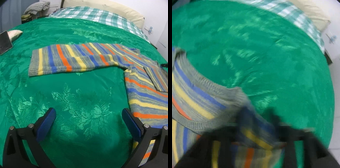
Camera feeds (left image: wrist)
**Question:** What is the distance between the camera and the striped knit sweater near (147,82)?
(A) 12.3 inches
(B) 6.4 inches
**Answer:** (B) 6.4 inches

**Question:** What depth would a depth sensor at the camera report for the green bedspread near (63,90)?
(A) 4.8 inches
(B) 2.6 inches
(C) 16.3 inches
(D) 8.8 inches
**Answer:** (A) 4.8 inches

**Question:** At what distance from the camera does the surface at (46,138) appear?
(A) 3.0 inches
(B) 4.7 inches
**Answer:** (A) 3.0 inches

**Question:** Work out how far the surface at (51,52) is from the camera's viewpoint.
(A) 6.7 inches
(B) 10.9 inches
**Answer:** (A) 6.7 inches

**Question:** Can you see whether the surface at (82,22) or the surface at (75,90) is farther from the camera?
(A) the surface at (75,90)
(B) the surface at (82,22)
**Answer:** (B) the surface at (82,22)

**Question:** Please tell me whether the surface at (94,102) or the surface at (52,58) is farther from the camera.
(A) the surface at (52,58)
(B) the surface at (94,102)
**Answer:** (A) the surface at (52,58)

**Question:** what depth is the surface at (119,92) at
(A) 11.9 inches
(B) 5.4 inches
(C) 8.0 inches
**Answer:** (B) 5.4 inches

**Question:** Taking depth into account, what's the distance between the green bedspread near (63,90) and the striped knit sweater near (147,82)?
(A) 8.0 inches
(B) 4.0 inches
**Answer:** (A) 8.0 inches

